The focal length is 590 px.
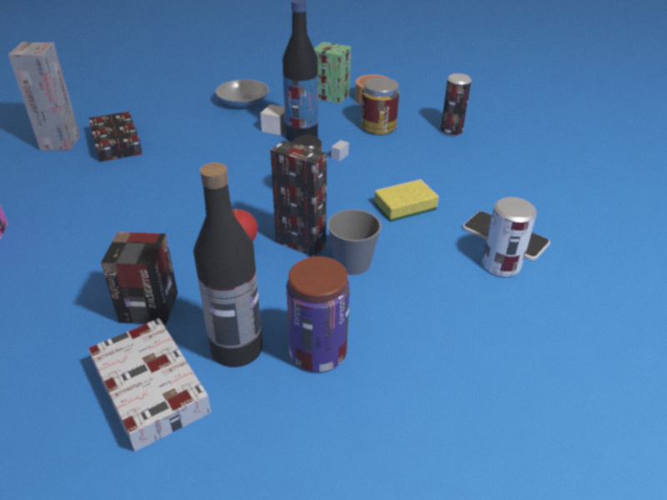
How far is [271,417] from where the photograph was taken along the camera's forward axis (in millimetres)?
766

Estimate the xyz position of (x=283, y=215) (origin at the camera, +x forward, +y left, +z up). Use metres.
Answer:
(1.003, 0.085, 0.059)

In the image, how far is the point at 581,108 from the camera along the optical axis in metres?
1.50

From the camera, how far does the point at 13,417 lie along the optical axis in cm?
76.0

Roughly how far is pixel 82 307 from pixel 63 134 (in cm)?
52.8

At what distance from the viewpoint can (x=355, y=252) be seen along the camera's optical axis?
3.107ft

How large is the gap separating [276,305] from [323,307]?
0.20 meters

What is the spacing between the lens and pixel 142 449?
0.73 meters

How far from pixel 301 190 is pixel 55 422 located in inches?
18.95

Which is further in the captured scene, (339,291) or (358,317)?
(358,317)

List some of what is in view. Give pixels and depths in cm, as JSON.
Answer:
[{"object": "bottle", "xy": [227, 276], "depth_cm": 72.4}, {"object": "box", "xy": [115, 136], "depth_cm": 127.3}]

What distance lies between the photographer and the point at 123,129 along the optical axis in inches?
51.09

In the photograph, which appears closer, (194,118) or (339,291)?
(339,291)

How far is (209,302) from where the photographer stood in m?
0.76

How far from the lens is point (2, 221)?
1.06 meters

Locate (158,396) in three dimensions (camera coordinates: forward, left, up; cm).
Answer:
(74.4, 22.1, -18.5)

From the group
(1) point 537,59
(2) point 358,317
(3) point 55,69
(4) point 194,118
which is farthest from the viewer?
(1) point 537,59

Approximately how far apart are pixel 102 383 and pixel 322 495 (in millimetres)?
338
